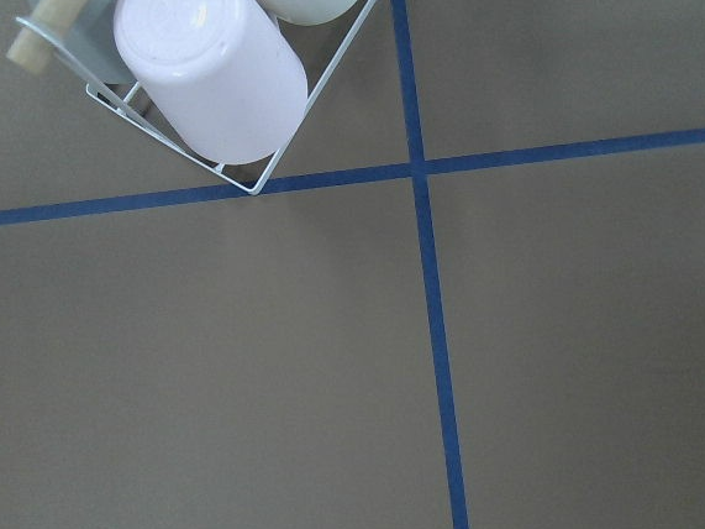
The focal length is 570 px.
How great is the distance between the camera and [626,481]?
37.9cm

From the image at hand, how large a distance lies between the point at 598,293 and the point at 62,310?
362mm

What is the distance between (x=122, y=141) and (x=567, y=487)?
0.379 meters

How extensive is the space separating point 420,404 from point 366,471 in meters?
0.057

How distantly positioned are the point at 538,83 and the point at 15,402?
0.418 metres

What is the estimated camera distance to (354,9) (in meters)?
0.395

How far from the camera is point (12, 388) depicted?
15.25 inches

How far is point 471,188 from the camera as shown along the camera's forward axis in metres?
0.390

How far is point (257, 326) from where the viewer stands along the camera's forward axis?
1.270ft

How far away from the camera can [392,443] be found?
38.2 cm

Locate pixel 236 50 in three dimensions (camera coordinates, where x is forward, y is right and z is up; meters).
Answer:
(0.233, -0.047, 0.087)

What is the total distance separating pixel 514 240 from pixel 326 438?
0.182 metres

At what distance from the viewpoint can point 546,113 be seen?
0.391 m

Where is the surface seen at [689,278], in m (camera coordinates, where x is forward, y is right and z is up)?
(0.384, 0.222, -0.009)

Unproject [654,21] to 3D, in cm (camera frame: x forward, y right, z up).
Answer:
(39.3, 20.4, 16.4)

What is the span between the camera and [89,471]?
0.384 meters

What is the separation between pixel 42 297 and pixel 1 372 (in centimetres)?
5.9

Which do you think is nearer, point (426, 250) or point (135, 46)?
point (135, 46)

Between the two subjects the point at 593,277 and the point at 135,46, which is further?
the point at 593,277

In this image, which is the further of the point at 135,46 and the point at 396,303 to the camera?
the point at 396,303

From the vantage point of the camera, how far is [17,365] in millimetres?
388
